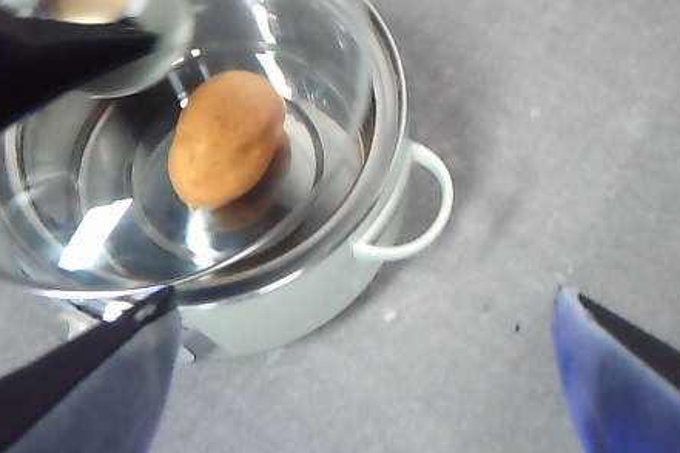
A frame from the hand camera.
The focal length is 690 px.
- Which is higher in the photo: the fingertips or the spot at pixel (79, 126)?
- In the photo, the spot at pixel (79, 126) appears higher than the fingertips.
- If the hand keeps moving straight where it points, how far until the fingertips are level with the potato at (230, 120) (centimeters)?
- Along the tool axis, the potato at (230, 120) sits beyond the tool tip by 28.1 centimeters.
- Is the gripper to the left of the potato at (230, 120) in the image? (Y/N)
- N
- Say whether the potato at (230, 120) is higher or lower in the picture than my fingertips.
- In the picture, the potato at (230, 120) appears higher than the fingertips.
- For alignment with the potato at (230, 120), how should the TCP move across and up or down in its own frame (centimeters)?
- Aligning the claw with the potato at (230, 120) in the gripper frame takes 8.2 centimeters to the left and 5.1 centimeters down.
